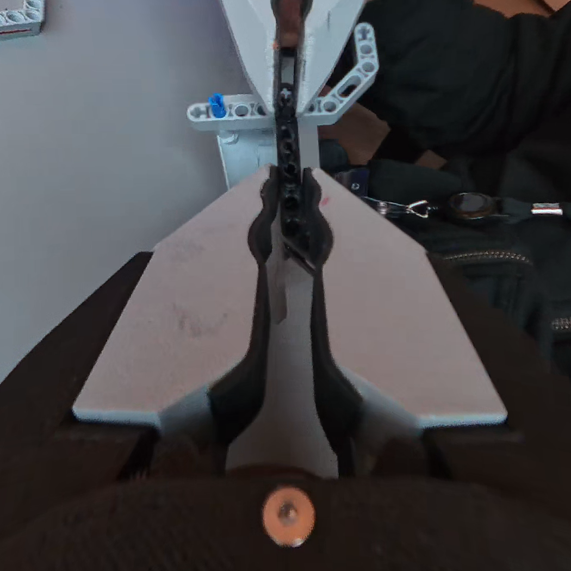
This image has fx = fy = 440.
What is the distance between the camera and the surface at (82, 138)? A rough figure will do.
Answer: 18 cm
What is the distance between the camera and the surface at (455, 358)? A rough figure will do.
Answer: 8 cm
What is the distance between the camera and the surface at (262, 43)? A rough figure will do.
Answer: 13 cm
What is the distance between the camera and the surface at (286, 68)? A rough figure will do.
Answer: 22 cm
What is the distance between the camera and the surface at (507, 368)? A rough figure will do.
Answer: 7 cm
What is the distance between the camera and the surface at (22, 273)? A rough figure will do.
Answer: 15 cm
